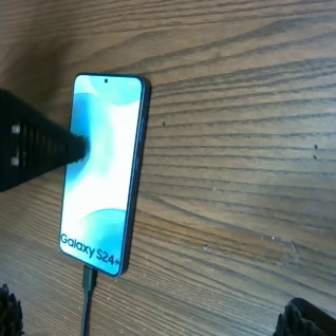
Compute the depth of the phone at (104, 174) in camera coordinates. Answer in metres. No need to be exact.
The phone at (104, 174) sits about 0.28 m away.
